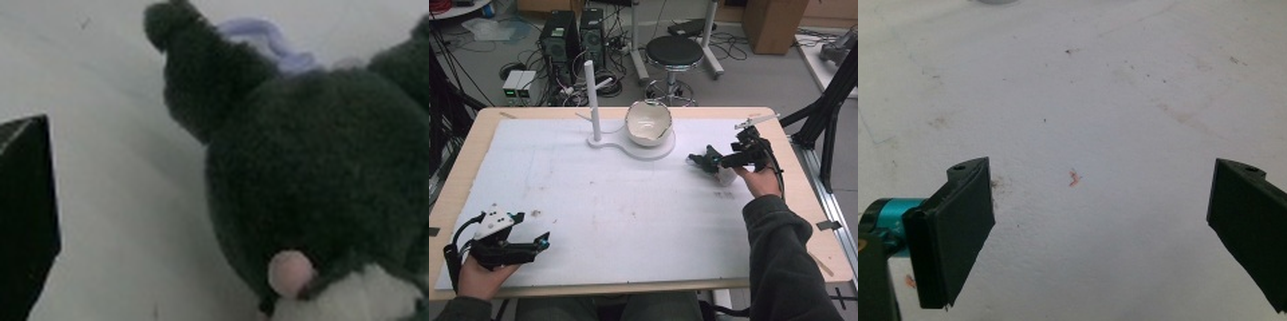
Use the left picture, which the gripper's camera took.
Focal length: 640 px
Depth estimate for pixel (x=164, y=129), please. Use m. Digits only. 0.204
the camera and the plush toy near (x=331, y=217) more than 0.32 m apart? Reply YES or NO. NO
Pick the farther one: pixel (x=275, y=109) or pixel (x=141, y=112). pixel (x=141, y=112)
From the camera, how far is pixel (x=185, y=103)? Use m. Digits only. 0.168
Pixel (x=1, y=71): more than 0.091 m from the lens or not? Reply YES or NO. YES
